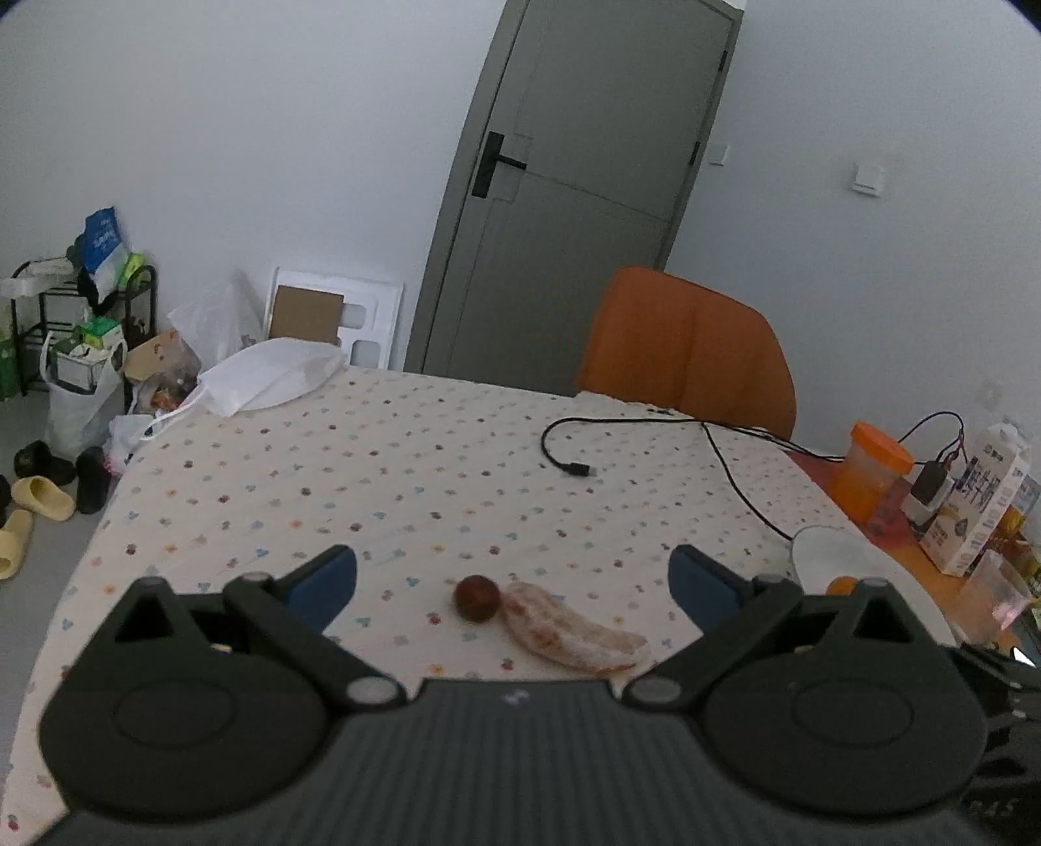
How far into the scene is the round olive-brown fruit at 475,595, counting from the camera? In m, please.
0.24 m
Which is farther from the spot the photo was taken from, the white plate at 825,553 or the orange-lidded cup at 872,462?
The orange-lidded cup
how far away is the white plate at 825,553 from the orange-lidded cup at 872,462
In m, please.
0.21 m
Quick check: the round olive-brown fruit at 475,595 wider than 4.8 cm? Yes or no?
No
